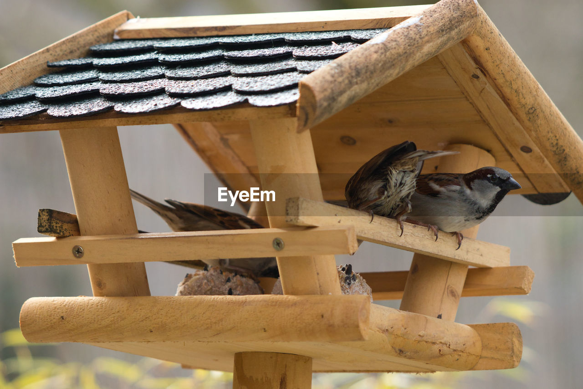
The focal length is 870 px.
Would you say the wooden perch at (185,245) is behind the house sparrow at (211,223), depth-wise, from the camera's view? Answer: no
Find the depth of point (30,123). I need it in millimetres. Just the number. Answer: 590
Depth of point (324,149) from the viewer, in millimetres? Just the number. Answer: 862
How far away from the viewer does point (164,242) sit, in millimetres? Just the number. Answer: 610
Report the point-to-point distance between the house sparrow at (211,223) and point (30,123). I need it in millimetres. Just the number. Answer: 228
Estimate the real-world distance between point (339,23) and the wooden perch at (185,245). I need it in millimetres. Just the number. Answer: 228
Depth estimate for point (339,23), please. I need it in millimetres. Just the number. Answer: 704
